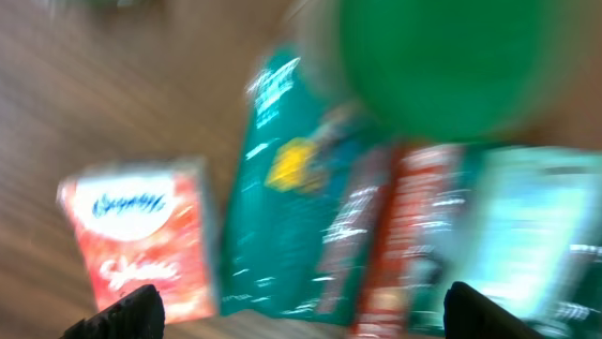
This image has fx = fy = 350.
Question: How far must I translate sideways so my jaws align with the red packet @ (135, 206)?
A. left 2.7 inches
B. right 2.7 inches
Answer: A

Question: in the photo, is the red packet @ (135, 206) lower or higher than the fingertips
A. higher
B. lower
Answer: A

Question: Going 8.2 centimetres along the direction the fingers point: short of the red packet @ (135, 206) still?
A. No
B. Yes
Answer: A

